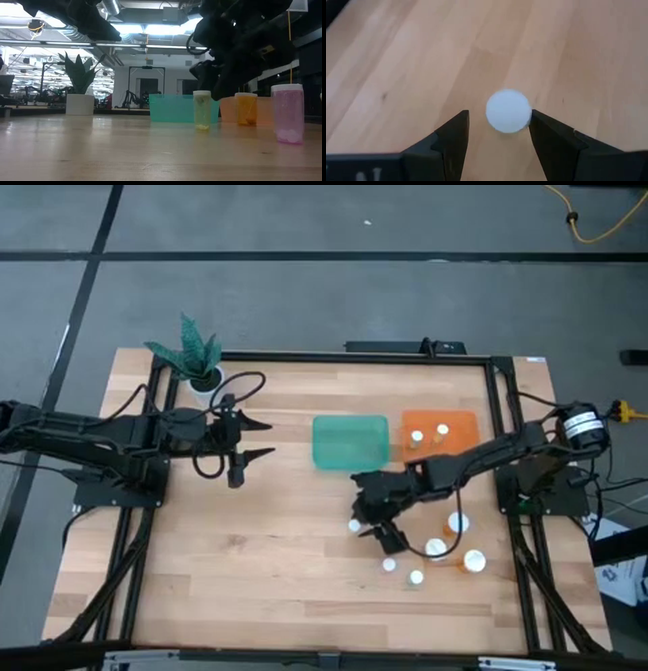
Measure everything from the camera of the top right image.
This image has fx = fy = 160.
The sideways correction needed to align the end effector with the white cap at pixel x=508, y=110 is 0.002m to the right.
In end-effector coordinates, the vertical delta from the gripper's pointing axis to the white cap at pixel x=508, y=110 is 0.014m up.
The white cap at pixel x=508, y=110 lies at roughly 0.090m from the camera.
